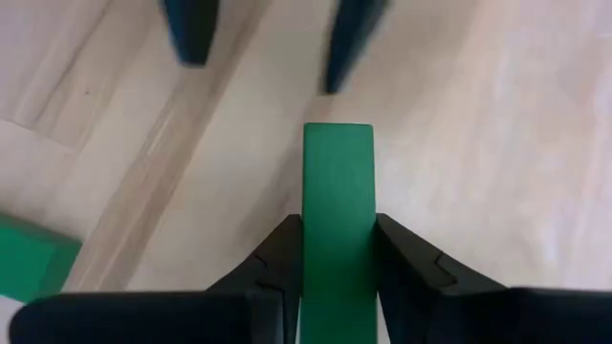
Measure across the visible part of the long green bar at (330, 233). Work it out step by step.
Actual size ≈ 2.0 cm
Edges: (304, 233), (371, 233)
Size in pixels = 371 - 304 = 67 px
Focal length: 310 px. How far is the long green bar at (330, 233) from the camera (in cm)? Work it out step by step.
Distance = focal length * actual size / size in pixels = 310 * 2.0 / 67 = 9.3 cm
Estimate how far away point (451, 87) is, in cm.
14.0
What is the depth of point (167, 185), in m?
0.13
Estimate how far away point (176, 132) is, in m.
0.13
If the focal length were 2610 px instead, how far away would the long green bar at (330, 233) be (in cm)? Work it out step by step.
Distance = focal length * actual size / size in pixels = 2610 * 2.0 / 67 = 77.9 cm
